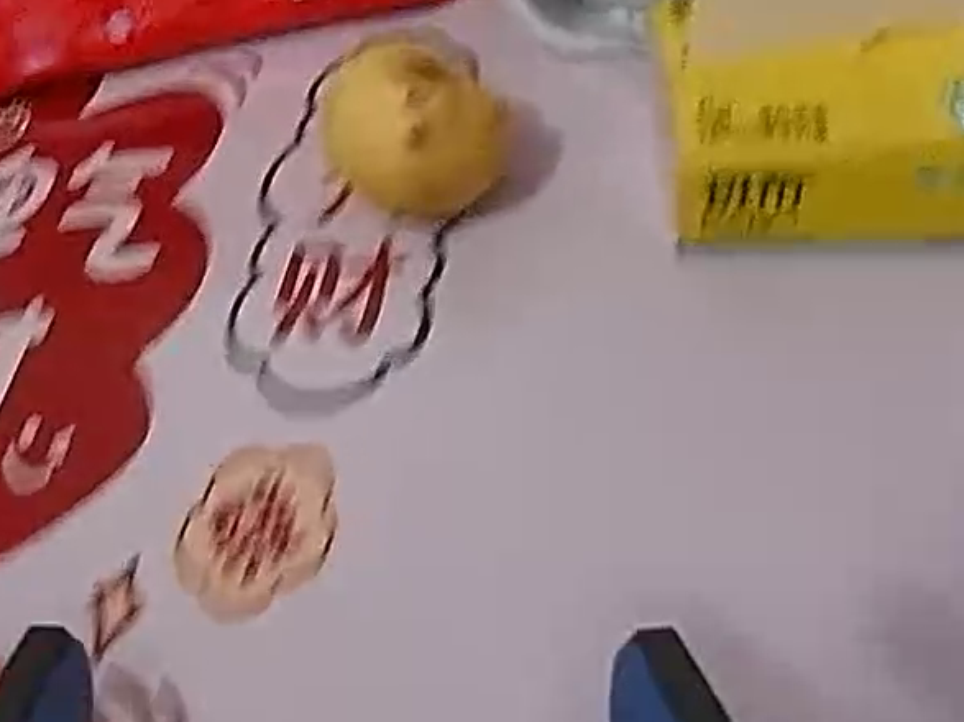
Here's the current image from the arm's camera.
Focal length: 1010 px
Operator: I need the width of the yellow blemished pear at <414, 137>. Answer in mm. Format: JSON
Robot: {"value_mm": 71}
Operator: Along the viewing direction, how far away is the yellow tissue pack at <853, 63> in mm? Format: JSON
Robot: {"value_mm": 301}
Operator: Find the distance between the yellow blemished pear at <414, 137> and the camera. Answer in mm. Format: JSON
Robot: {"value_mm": 336}
